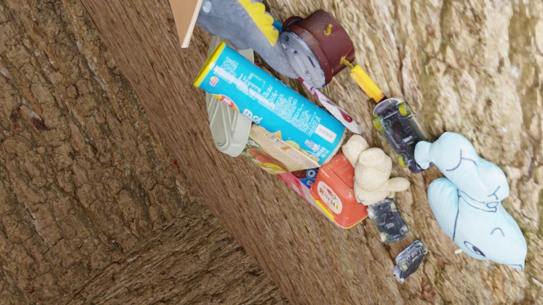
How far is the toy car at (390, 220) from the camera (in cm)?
91.3
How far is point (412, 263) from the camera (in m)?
0.924
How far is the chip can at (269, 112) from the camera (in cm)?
85.1
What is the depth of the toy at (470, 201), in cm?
64.8
